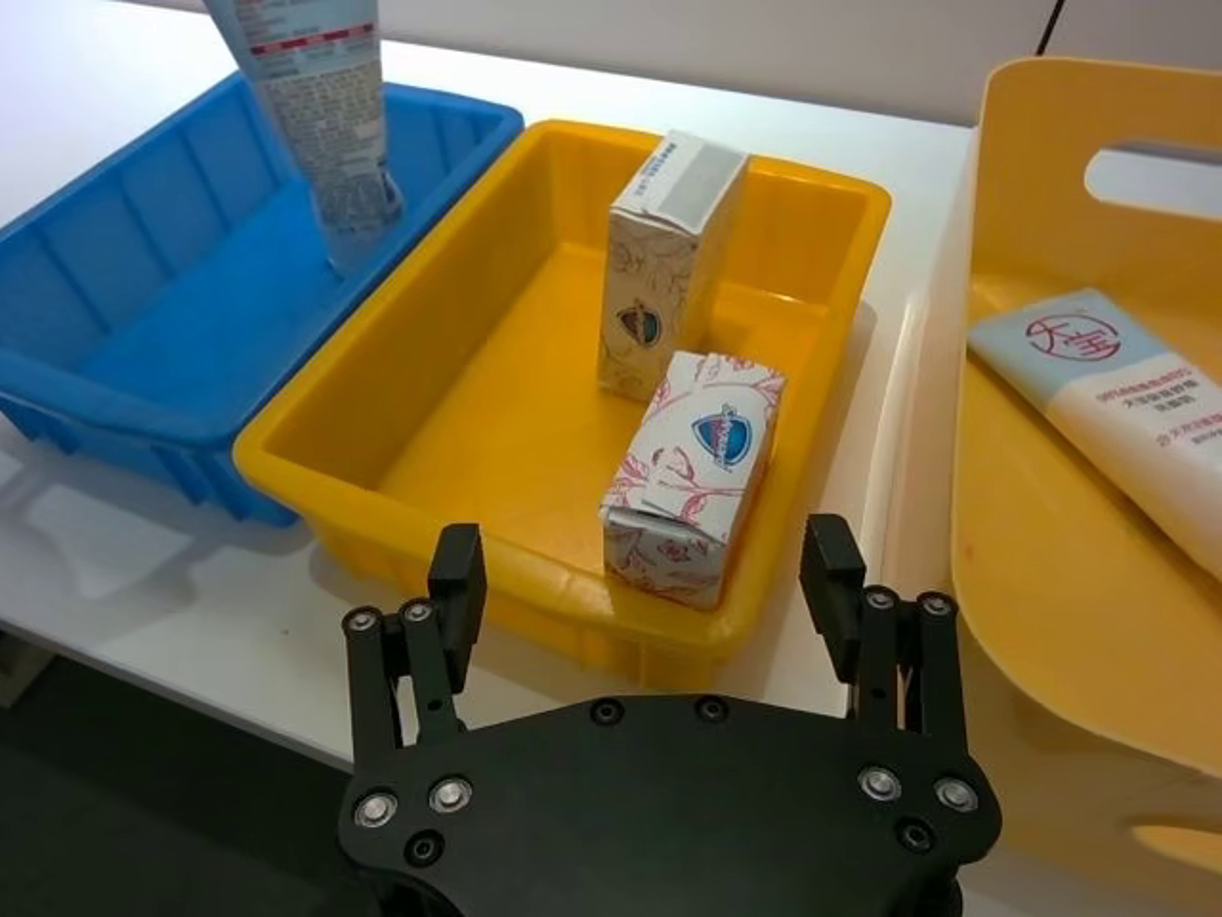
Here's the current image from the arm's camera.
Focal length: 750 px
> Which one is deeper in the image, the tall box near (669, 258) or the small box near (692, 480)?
the tall box
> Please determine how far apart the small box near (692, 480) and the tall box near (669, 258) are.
111 mm
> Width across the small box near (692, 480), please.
34 mm
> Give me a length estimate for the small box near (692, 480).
69 mm
